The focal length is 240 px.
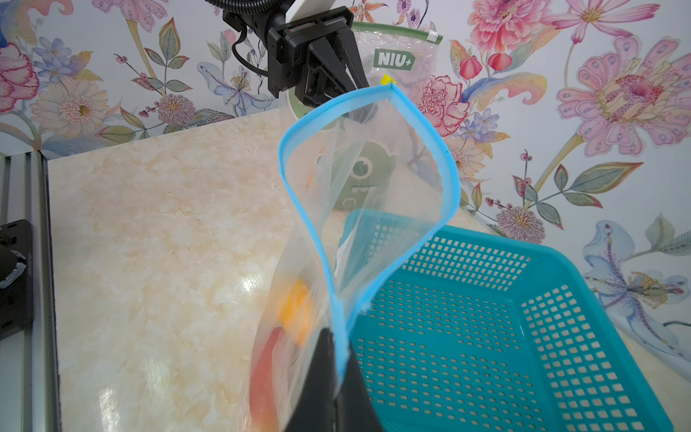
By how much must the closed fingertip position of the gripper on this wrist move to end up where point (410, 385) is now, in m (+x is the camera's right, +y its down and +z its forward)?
(0.097, 0.171, 0.228)

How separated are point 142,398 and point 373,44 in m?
0.536

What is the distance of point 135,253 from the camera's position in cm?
40.6

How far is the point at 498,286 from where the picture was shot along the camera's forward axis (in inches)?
16.37

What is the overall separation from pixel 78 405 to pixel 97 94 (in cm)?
57.8

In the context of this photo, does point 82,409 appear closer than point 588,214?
Yes

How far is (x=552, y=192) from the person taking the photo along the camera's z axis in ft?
1.506

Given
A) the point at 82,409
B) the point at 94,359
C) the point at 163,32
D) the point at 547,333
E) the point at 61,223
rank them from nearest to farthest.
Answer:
the point at 82,409, the point at 94,359, the point at 547,333, the point at 61,223, the point at 163,32

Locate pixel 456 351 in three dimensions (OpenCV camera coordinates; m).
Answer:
(0.177, 0.200, 0.359)

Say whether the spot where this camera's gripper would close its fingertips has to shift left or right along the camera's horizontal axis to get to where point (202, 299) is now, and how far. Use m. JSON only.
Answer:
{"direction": "left", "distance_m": 0.208}

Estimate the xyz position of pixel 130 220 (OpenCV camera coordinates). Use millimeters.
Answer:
(-382, 23, 445)

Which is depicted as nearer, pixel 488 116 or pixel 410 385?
pixel 410 385

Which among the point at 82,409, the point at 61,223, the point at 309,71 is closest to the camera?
the point at 309,71

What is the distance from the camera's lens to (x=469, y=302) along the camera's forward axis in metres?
0.412

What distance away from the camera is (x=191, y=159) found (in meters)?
0.577

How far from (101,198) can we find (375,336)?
0.564 m

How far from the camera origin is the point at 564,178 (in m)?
0.440

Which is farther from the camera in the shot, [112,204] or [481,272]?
[112,204]

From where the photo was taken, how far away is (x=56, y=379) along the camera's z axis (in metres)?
0.293

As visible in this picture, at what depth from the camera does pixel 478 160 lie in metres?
0.542

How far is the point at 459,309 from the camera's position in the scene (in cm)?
40.1

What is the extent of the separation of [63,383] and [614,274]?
0.842 meters

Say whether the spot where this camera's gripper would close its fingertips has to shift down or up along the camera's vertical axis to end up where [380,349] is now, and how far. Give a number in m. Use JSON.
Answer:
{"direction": "down", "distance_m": 0.141}

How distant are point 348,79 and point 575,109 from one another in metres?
0.415

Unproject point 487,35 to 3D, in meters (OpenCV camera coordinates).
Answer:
(0.277, -0.296, 0.445)

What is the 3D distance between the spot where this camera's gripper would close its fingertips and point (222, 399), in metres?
0.298

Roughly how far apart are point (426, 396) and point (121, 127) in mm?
831
